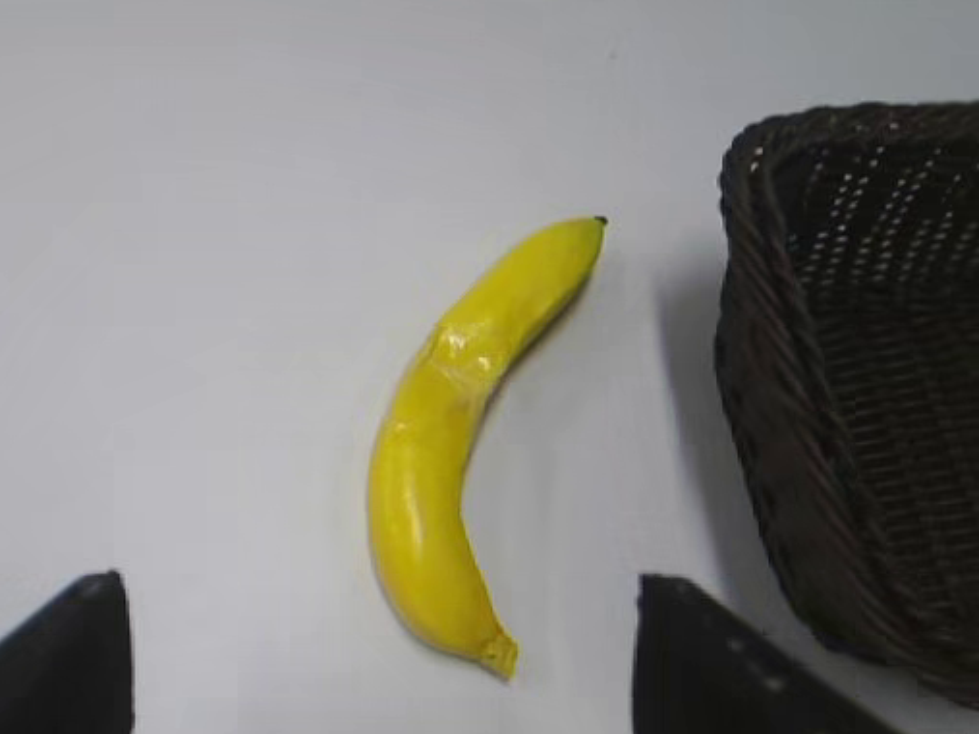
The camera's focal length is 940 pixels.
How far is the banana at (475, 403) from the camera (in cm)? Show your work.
Physical size ≈ 15.5 cm
Edges: (426, 643), (507, 253)
Size in the image = √((507 − 426)² + (643 − 253)²) = 398 px
Distance = focal length × physical size ÷ size in the image = 940 × 15.5 ÷ 398 = 36.6 cm
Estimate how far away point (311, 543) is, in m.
0.350
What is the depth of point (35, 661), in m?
0.094
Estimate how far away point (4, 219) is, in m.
0.402
